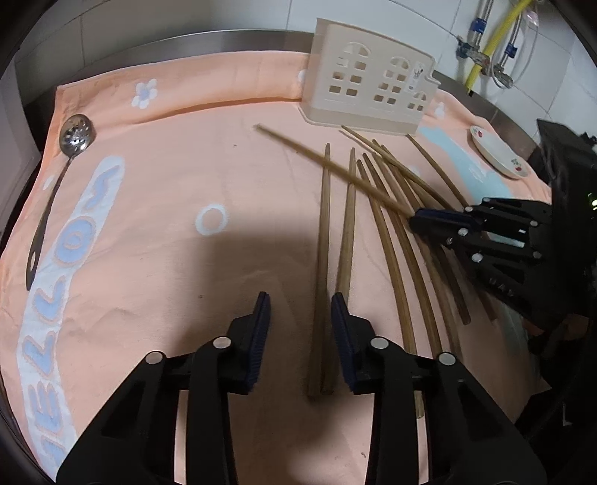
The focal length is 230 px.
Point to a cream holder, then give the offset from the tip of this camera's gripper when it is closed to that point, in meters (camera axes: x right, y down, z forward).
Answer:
(368, 93), offset (0.086, -0.223, 0.110)

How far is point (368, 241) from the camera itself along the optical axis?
0.175 meters

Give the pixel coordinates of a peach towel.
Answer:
(157, 239)

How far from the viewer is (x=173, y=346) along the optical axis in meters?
0.108

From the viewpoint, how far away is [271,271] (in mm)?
147

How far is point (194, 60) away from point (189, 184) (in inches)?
8.10

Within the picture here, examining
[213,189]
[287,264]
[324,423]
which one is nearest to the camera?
[324,423]

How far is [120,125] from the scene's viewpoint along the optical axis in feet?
0.720

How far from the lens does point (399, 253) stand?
173 mm

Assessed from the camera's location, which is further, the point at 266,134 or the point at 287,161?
the point at 266,134

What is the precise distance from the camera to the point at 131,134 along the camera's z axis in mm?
218

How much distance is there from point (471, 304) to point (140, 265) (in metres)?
0.264

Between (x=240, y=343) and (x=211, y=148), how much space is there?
0.203 meters

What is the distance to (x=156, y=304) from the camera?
120 millimetres

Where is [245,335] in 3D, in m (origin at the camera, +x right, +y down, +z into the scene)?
(-0.021, 0.036, 0.082)

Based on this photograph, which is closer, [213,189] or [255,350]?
[255,350]

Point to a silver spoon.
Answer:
(77, 134)

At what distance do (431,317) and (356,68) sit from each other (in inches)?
10.63

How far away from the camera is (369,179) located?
22.1cm

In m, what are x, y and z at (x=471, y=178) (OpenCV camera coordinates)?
(0.275, -0.102, 0.287)
